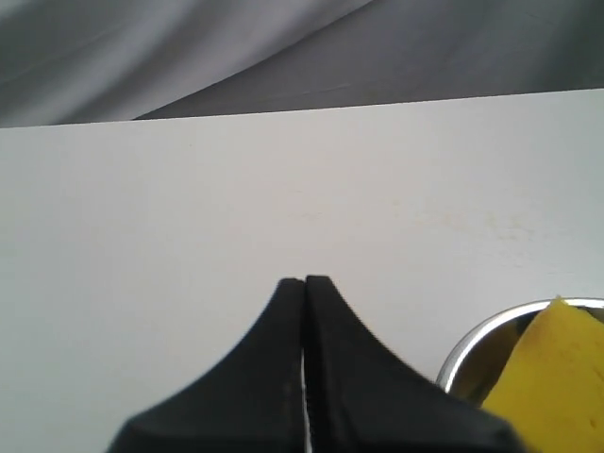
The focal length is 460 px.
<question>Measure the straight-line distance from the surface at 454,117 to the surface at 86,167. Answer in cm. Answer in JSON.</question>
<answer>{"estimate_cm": 47.9}</answer>
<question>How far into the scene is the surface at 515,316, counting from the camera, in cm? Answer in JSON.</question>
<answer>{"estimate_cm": 29.3}</answer>
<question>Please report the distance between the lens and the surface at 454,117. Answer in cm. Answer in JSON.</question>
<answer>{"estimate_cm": 63.5}</answer>
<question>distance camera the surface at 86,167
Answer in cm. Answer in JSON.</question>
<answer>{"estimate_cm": 56.7}</answer>
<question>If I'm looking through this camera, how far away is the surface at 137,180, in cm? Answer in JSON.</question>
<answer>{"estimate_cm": 53.6}</answer>
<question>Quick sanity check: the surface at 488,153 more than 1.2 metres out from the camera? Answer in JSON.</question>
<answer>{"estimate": false}</answer>
